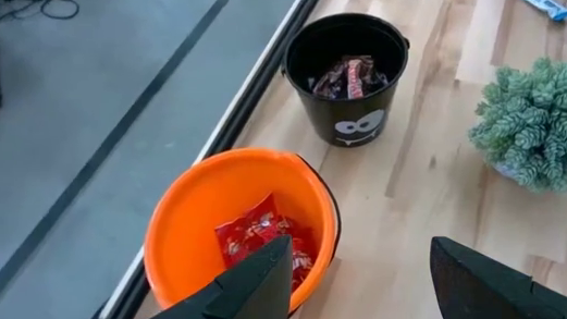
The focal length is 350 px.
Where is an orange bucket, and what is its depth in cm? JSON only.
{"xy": [232, 180], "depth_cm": 36.4}
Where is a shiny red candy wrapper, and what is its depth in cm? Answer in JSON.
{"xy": [244, 234], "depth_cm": 38.2}
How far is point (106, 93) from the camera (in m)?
1.801
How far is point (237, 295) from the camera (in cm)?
6.8
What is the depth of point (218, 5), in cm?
204.0
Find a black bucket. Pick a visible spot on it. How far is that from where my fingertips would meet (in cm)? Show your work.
Where the fingertips would meet: pixel (363, 251), depth: about 11.0 cm
Black bucket: pixel (347, 34), depth: about 46.5 cm
Forward = object depth - fingertip depth = 46.5 - 11.0 = 35.5 cm
Right of the fingertips: about 1.2 cm
Down from the fingertips: about -22.5 cm
Total distance = sqrt(forward^2 + right^2 + down^2) = sqrt(35.5^2 + 1.2^2 + (-22.5)^2) = 42.0 cm
